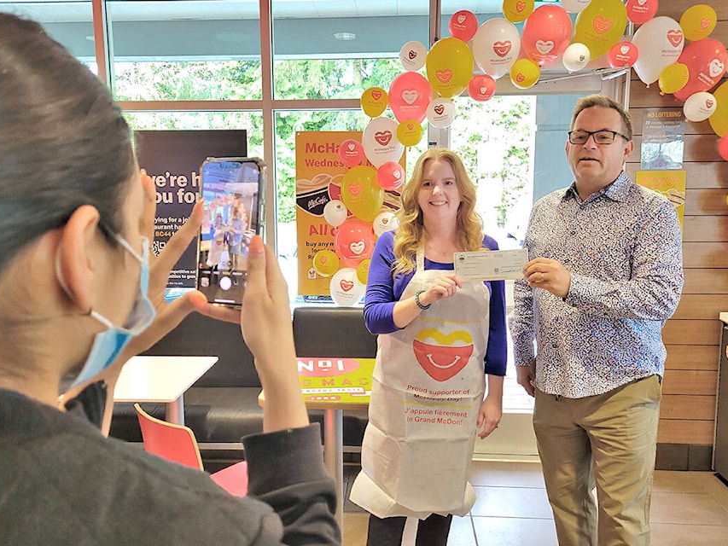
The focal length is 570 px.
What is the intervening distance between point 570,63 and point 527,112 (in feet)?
2.19

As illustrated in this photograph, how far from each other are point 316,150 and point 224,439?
183 cm

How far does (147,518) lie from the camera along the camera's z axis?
435 millimetres

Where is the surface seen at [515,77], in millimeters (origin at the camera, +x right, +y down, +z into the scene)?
(779, -1009, 2902)

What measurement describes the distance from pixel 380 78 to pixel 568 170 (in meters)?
1.34

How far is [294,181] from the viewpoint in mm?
3832

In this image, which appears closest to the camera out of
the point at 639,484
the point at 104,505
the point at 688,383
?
the point at 104,505

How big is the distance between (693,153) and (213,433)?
10.4 ft

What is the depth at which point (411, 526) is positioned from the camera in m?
2.08

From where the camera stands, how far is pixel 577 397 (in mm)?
2010

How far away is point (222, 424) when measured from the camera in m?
3.24

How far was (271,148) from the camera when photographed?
151 inches

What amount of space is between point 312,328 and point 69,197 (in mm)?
3239

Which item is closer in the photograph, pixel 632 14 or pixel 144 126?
pixel 632 14

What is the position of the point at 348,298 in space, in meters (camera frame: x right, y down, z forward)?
(-0.09, 0.15, 3.42)

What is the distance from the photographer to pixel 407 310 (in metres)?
1.91

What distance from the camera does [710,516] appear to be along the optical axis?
286 centimetres

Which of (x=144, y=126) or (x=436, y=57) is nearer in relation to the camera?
(x=436, y=57)

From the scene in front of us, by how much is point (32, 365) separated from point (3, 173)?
0.16 m

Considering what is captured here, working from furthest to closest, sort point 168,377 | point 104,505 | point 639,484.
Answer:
1. point 168,377
2. point 639,484
3. point 104,505

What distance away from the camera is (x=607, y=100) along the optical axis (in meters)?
2.04

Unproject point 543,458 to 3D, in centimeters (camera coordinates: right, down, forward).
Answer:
(69, 72, 218)

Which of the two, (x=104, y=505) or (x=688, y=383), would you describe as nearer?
(x=104, y=505)
